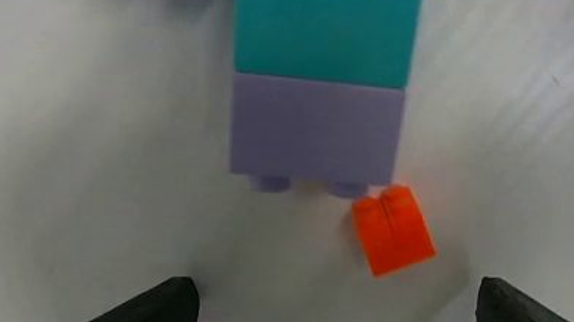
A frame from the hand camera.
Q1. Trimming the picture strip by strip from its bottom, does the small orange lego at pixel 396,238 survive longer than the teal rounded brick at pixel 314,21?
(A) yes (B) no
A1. (B) no

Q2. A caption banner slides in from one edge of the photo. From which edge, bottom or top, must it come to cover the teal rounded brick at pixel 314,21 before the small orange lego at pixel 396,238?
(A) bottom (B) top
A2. (B) top

